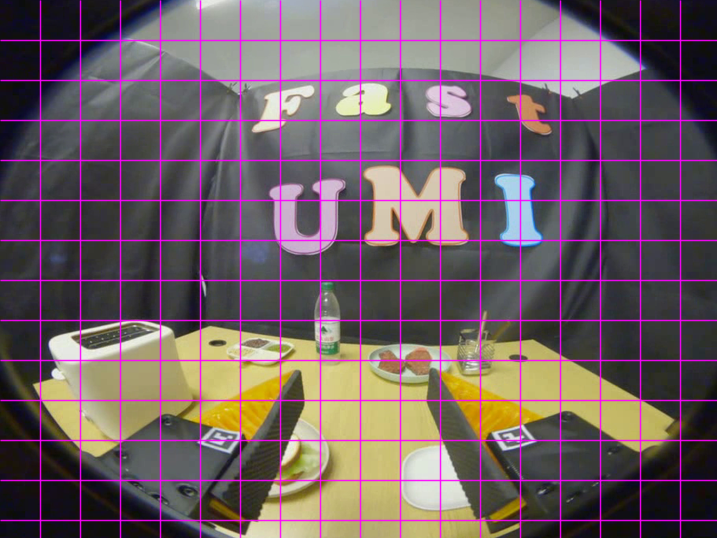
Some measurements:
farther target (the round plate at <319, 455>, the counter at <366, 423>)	the counter
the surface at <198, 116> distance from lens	92.0 cm
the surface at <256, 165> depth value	108.9 cm
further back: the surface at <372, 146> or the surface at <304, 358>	the surface at <372, 146>
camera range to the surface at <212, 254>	101.8 cm
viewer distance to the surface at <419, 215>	92.9 cm
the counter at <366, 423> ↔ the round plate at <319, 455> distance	14.2 cm
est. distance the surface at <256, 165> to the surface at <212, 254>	52.4 cm
